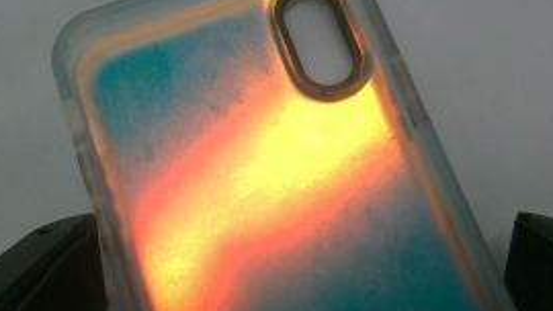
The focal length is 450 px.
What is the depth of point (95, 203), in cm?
9.8
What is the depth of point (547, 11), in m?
0.11
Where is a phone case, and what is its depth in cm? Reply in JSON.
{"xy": [310, 291], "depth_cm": 9.4}
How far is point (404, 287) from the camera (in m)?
0.09
